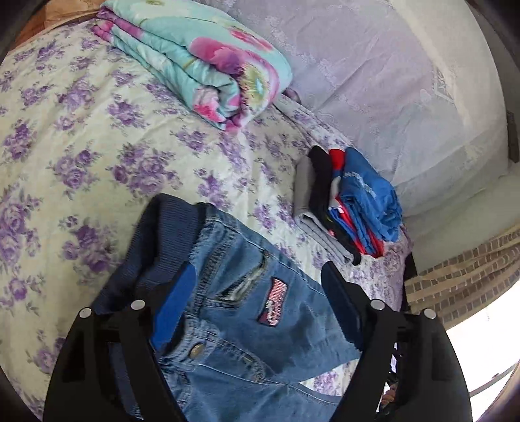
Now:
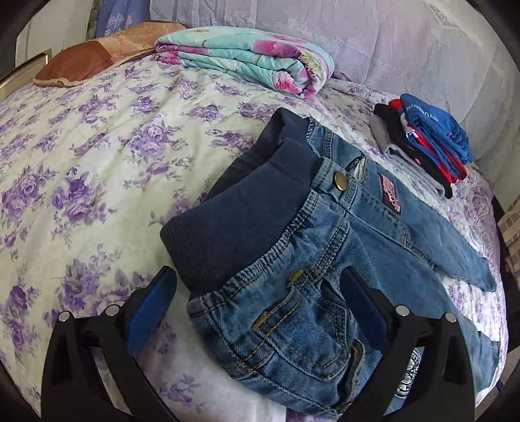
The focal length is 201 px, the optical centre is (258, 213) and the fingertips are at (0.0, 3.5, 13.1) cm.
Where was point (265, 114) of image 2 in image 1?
[145, 177]
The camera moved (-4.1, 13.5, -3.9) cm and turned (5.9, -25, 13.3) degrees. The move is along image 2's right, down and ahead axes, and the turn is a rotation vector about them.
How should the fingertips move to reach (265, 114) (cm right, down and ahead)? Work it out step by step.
Same point in image 1: (145, 177)
Lens distortion: too large to triangulate
Depth by eye ≈ 24.9 cm
Right of the camera ≈ 1.0 cm
Down from the camera ≈ -13.5 cm
Offset = (right, down, depth) − fingertips = (1.0, -13.5, 24.9) − (0.0, 3.5, 13.1) = (1.0, -17.0, 11.8) cm
If I closed now, would that point be between the fingertips? no
